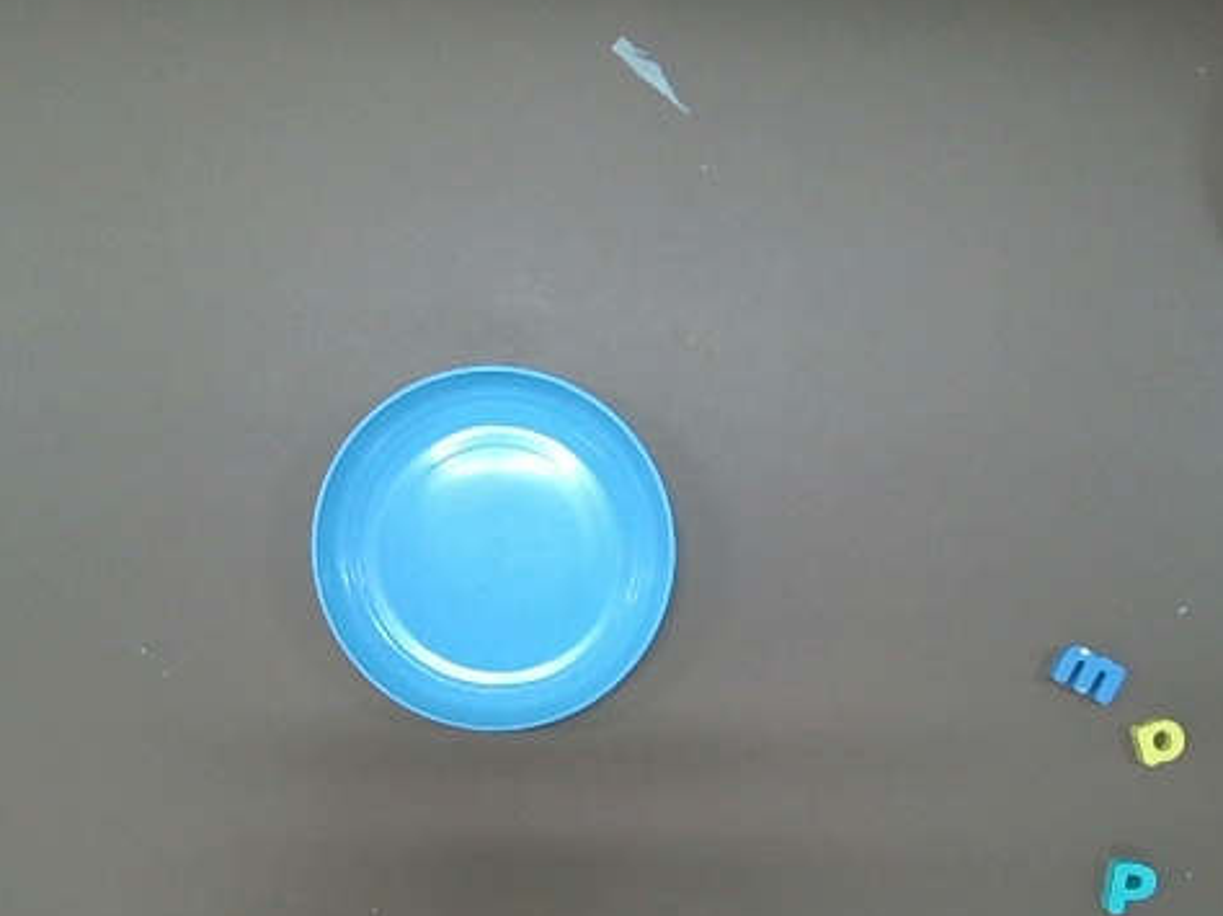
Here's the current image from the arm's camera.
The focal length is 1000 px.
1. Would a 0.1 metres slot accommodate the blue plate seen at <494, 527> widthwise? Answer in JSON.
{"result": false}
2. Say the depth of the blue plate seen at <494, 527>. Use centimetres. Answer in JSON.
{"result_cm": 55.9}
